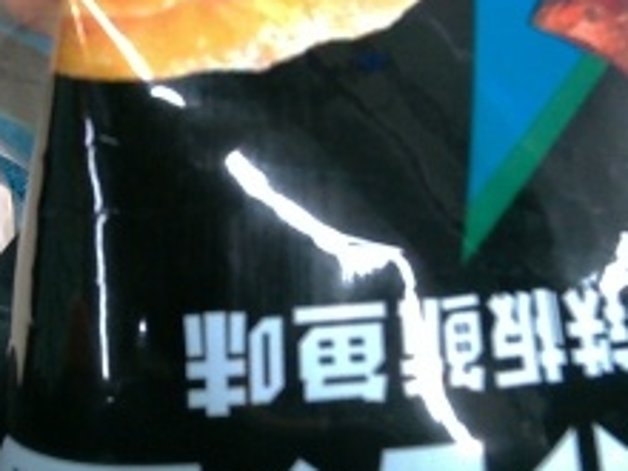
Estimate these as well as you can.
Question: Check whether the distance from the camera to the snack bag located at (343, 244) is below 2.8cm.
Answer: No.

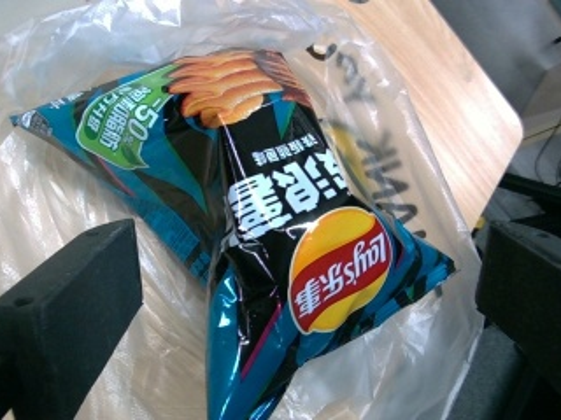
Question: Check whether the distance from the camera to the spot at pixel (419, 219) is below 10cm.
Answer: No.

